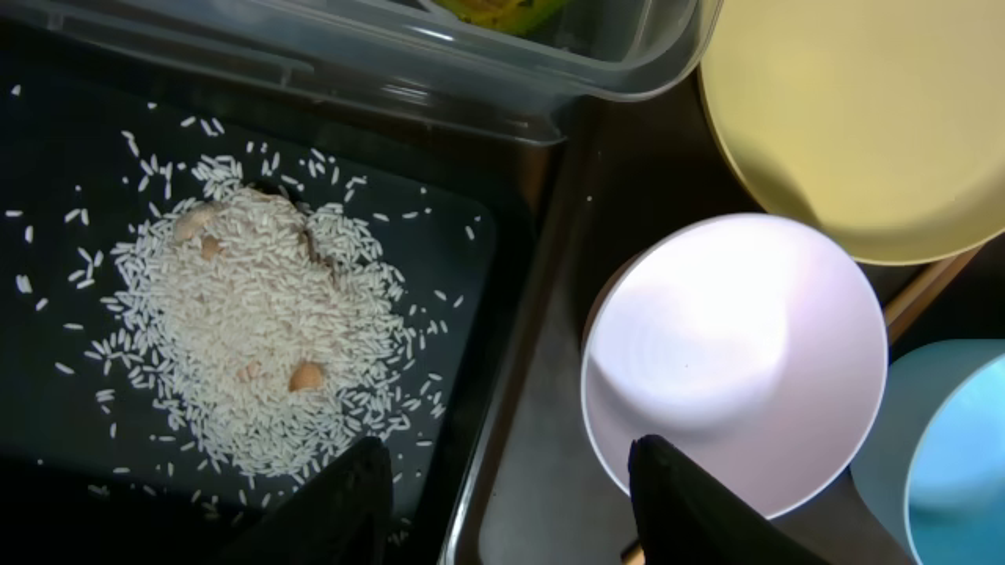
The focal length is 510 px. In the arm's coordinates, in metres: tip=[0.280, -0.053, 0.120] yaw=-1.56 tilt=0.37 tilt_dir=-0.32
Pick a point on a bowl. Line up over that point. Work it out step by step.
Bowl: at (734, 350)
Going straight down, the gripper lands at: (467, 329)
Offset right in the picture ≈ 0.122 m
Offset up in the picture ≈ -0.010 m
Picture right, in the arm's axes = (cos(yaw), sin(yaw)) = (cos(-1.56), sin(-1.56)) = (0.011, -1.000)
Picture up, in the arm's axes = (-sin(yaw), cos(yaw)) = (1.000, 0.011)
Move = offset right × picture right + offset up × picture up = 0.122 × (0.011, -1.000) + (-0.010) × (1.000, 0.011) = (-0.009, -0.122) m
Goal = tip + move = (0.280, -0.053) + (-0.009, -0.122) = (0.271, -0.175) m
Distance to move = √((-0.009)² + (-0.122)²) = 0.122 m
Lined up already (within 0.02 m)? 0.122 ≥ 0.02, so no
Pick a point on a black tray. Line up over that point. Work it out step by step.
Black tray: at (88, 88)
Going straight down, the gripper lands at: (467, 329)
Offset right in the picture ≈ -0.145 m
Offset up in the picture ≈ 0.095 m
Picture right, in the arm's axes = (cos(yaw), sin(yaw)) = (cos(-1.56), sin(-1.56)) = (0.011, -1.000)
Picture up, in the arm's axes = (-sin(yaw), cos(yaw)) = (1.000, 0.011)
Move = offset right × picture right + offset up × picture up = -0.145 × (0.011, -1.000) + 0.095 × (1.000, 0.011) = (0.093, 0.146) m
Goal = tip + move = (0.280, -0.053) + (0.093, 0.146) = (0.373, 0.093) m
Distance to move = √(0.093² + 0.146²) = 0.173 m
Lined up already (within 0.02 m)? 0.173 ≥ 0.02, so no
